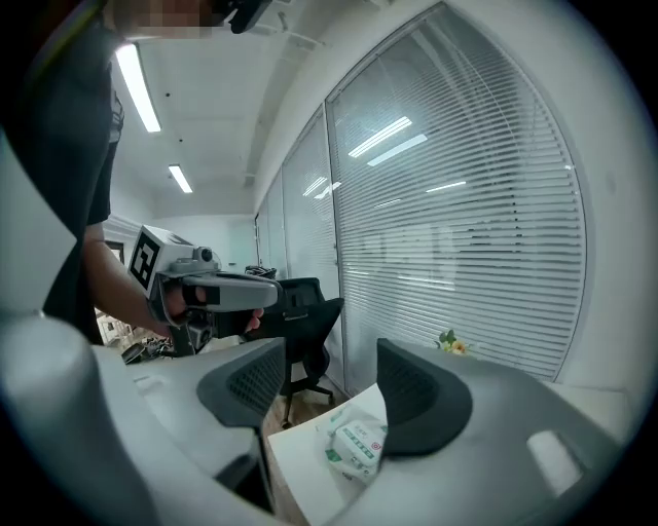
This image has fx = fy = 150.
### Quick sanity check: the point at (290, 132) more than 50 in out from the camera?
Yes

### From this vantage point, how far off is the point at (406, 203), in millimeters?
618 mm

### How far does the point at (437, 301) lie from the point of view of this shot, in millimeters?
542 mm

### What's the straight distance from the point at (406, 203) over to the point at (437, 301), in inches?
16.9 in

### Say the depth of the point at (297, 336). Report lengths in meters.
0.731 m

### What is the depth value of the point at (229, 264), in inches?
168.1 in

